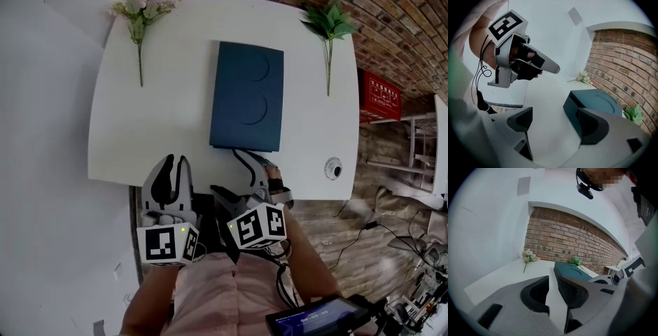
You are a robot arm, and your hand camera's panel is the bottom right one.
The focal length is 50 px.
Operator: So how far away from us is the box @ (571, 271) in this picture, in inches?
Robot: The box @ (571, 271) sits about 9.6in away.
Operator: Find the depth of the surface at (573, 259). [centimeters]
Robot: 64.1cm.
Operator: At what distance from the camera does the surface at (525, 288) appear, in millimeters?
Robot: About 53mm from the camera.
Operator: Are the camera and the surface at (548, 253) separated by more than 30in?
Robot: no
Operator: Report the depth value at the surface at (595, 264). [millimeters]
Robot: It's 729mm away.
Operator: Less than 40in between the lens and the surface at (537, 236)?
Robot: yes
